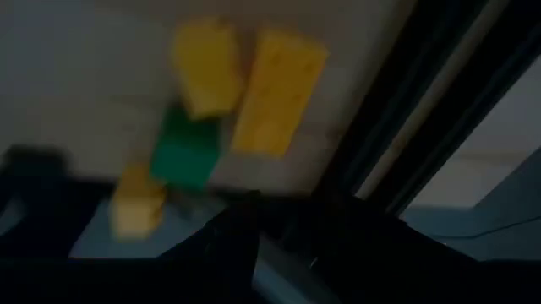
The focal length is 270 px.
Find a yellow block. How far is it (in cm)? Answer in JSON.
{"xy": [290, 55], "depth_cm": 12.6}
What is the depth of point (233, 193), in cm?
20.2
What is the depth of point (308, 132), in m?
0.185
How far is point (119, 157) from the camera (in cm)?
17.0
